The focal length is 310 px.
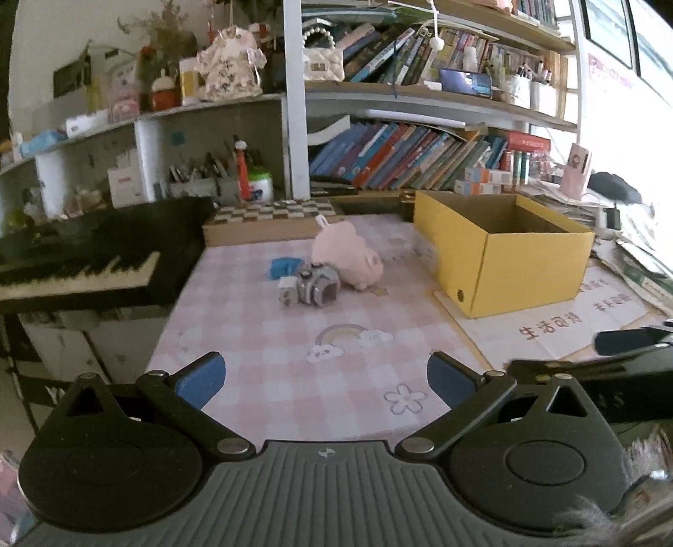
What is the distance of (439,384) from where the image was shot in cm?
12.1

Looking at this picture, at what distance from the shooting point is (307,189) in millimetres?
732

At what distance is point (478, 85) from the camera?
2.174 ft

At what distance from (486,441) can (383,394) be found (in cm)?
23.9

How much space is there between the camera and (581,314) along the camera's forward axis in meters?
0.367

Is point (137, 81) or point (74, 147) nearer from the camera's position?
point (137, 81)

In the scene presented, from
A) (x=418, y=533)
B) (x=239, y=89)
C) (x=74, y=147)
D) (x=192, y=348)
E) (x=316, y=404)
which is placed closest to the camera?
(x=418, y=533)

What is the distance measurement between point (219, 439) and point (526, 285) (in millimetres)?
430

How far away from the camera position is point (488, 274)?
0.348 meters

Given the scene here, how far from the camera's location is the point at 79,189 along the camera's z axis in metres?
0.795

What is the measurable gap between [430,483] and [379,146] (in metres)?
0.845

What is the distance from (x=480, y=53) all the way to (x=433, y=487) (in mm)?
1030

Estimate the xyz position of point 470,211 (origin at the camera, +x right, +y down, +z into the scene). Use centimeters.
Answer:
(27.1, -12.6, 53.2)

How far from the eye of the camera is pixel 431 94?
67.1 centimetres

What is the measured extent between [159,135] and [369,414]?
934mm

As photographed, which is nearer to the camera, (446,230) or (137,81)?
(446,230)

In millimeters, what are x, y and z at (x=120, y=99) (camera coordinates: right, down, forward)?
(-541, -479, 601)

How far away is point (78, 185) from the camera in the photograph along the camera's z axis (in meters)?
0.818

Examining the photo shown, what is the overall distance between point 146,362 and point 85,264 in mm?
598

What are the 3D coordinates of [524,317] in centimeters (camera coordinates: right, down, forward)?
(27.9, 5.4, 37.3)

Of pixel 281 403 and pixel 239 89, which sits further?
pixel 239 89

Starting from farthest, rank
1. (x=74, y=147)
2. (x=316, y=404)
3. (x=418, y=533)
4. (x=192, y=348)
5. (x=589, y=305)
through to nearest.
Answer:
(x=74, y=147)
(x=589, y=305)
(x=192, y=348)
(x=316, y=404)
(x=418, y=533)

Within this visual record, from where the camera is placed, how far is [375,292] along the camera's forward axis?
0.447 meters
